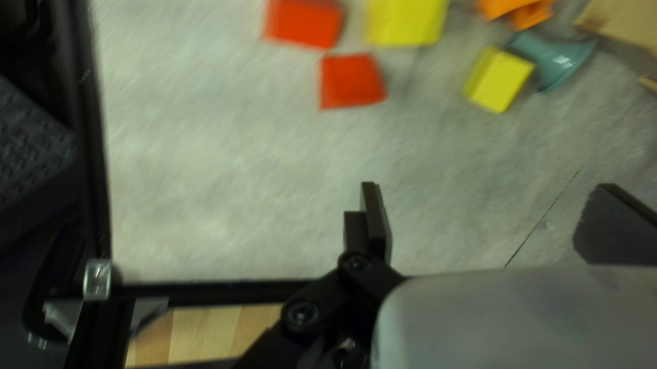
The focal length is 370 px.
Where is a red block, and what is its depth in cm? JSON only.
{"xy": [352, 81], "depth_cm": 25.5}
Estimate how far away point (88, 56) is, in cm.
22.4
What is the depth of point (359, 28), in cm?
25.7
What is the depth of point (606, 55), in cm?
33.0
